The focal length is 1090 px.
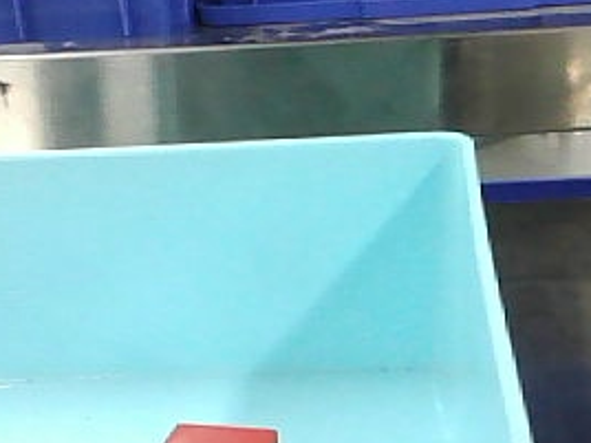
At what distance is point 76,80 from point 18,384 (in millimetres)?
211

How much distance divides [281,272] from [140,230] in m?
0.059

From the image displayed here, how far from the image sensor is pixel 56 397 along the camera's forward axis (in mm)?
452

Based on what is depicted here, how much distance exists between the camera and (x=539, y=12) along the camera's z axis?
0.727m

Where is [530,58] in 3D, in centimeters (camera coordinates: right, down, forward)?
(12.6, -8.8, 58.4)

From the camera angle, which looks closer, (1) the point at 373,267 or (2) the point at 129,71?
(1) the point at 373,267

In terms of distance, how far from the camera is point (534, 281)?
20.63 inches

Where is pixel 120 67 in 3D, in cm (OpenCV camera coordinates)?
(-9.7, -8.6, 61.1)

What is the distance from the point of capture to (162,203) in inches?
17.04

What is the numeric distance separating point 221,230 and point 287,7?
0.361m

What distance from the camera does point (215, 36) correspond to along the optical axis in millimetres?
655

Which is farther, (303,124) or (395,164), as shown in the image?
(303,124)

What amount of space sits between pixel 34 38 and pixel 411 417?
1.282 feet

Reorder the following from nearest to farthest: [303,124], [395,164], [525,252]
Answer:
[395,164], [525,252], [303,124]

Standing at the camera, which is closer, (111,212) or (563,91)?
(111,212)

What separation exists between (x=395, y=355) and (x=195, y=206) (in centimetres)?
10.4

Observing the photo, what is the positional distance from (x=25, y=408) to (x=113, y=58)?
9.20 inches

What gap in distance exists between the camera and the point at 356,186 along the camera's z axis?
42.4cm

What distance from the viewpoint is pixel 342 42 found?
59.2 cm

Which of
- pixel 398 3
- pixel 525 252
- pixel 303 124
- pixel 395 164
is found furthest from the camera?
pixel 398 3

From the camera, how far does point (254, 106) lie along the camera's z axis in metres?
0.609

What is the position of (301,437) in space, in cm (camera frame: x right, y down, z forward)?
(0.2, 8.2, 41.3)

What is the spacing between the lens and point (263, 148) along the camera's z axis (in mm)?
422
